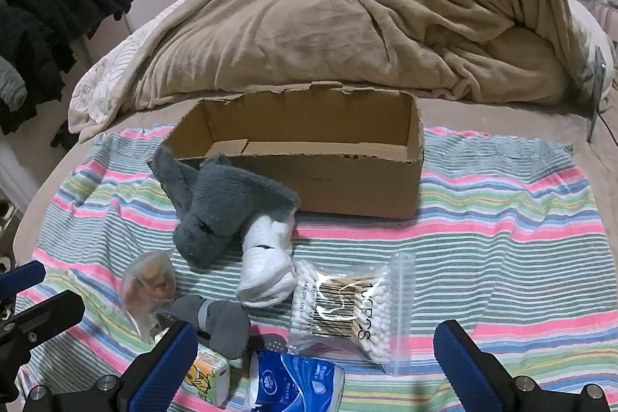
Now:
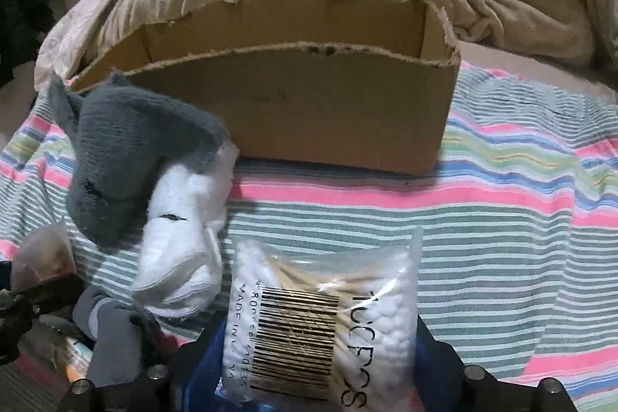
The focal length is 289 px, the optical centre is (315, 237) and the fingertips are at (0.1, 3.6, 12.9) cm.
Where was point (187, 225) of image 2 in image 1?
[276, 251]
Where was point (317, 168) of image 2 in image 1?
[344, 217]
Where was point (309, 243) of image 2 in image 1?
[342, 261]
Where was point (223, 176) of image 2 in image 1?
[291, 223]
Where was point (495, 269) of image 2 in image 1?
[452, 269]
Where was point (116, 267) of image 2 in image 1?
[211, 281]
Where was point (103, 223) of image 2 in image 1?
[207, 251]
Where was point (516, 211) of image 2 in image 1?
[467, 235]
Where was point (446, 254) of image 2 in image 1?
[422, 262]
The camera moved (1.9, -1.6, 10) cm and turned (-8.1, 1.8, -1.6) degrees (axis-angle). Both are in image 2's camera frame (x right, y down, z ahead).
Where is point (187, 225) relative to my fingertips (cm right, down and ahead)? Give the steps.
Same point in image 1: (276, 251)
Lens distortion: too large to triangulate
Estimated depth ≈ 11.5 cm
Right of the camera ≈ -5.4 cm
Down from the camera ≈ -0.5 cm
Offset = (right, down, depth) − fingertips = (-5.4, -0.5, 11.5) − (0.1, 3.6, 12.9) = (-5.5, -4.1, -1.4) cm
Between the fingers? no
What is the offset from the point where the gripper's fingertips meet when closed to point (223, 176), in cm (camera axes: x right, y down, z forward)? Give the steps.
Same point in image 1: (291, 223)
Lens distortion: too large to triangulate
Estimated depth ≈ 13.3 cm
Right of the camera ≈ -4.4 cm
Down from the camera ≈ -3.0 cm
Offset = (right, down, depth) − fingertips = (-4.4, -3.0, 13.3) − (0.1, 3.6, 12.9) = (-4.5, -6.6, 0.4) cm
Between the fingers? no
